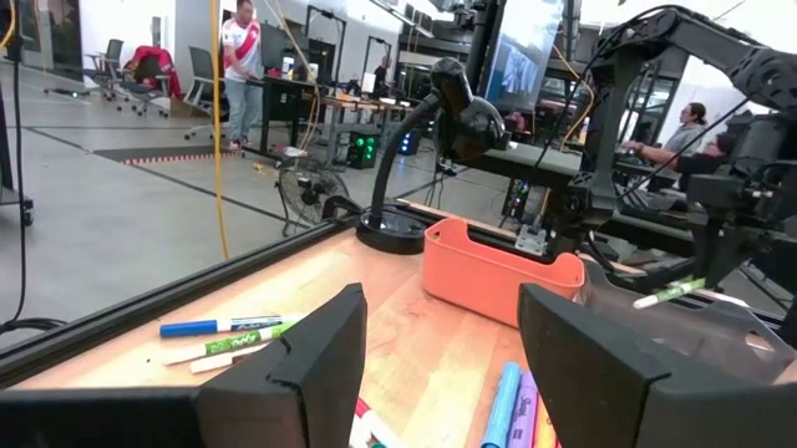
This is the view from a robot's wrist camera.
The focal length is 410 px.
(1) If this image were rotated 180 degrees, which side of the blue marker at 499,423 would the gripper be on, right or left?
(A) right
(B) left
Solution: (A) right
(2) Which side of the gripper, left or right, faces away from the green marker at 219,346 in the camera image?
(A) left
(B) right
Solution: (B) right
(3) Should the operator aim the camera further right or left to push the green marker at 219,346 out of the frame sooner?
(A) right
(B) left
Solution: (A) right
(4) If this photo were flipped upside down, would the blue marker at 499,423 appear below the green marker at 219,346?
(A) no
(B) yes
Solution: (A) no
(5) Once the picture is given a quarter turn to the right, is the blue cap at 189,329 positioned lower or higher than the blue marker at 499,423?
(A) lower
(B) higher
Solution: (B) higher
